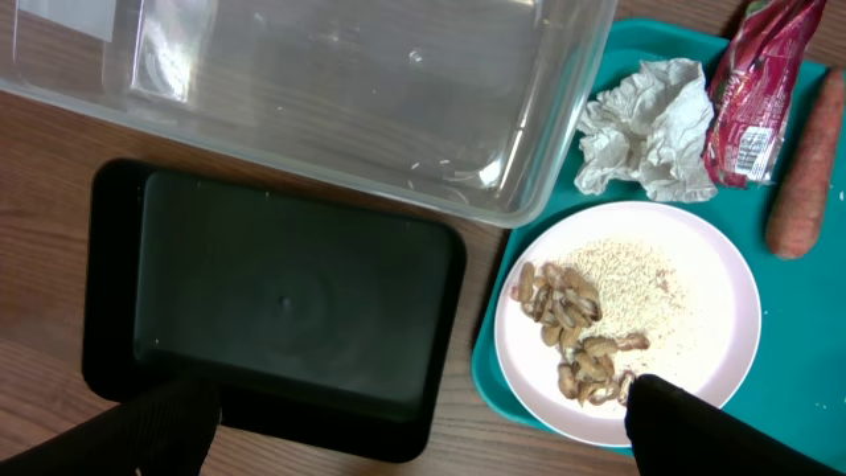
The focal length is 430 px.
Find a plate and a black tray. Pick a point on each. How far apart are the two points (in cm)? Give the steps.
Plate: at (709, 263), depth ≈ 30.5 cm
Black tray: at (278, 295), depth ≈ 34.6 cm
Gap across the image ≈ 32.3 cm
Depth gap = 34.6 - 30.5 = 4.1 cm
Distance = √(gap across the image² + depth gap²) = √(32.3² + 4.1²) = 32.6 cm
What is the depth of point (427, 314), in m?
0.340
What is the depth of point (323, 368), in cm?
35.3
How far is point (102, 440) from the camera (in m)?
0.062
